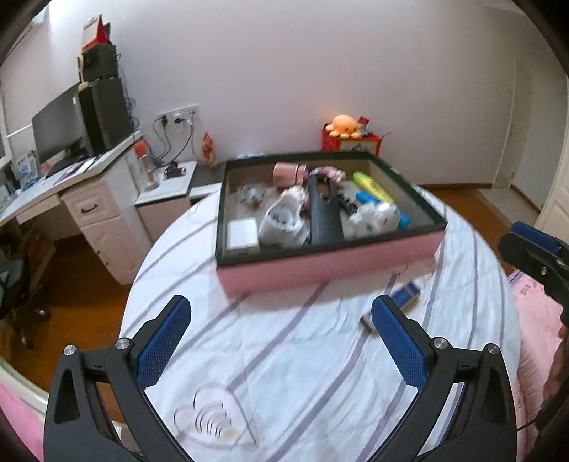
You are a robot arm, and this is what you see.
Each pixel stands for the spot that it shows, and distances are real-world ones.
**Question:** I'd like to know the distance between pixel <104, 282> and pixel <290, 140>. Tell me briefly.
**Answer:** The distance separating pixel <104, 282> and pixel <290, 140> is roughly 1.520 m.

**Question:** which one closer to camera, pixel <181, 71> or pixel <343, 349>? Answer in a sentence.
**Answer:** In this photo, of pixel <181, 71> and pixel <343, 349>, the one closer to the camera is pixel <343, 349>.

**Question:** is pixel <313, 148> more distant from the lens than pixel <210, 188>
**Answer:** yep

